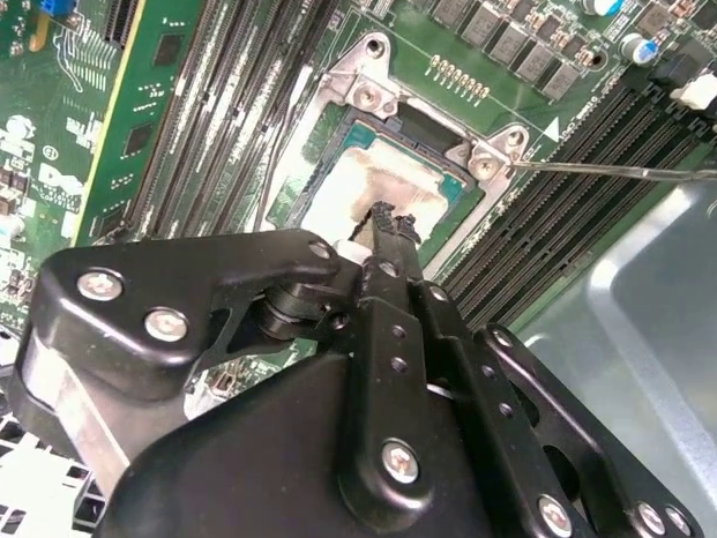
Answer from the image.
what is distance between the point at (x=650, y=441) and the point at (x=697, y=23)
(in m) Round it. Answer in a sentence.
The segment joining the point at (x=650, y=441) and the point at (x=697, y=23) has a length of 0.13 m.

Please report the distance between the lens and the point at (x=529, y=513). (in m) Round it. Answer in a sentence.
The point at (x=529, y=513) sits 0.06 m from the camera.

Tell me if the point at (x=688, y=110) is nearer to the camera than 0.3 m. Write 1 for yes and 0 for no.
1

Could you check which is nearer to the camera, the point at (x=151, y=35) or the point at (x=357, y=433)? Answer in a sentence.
Between the point at (x=151, y=35) and the point at (x=357, y=433), the one closer to the camera is the point at (x=357, y=433).

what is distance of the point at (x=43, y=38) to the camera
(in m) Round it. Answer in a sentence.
The point at (x=43, y=38) appears at a camera distance of 0.13 m.

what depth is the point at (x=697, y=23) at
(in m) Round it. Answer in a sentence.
From the viewpoint of this photo, the point at (x=697, y=23) is 0.14 m away.

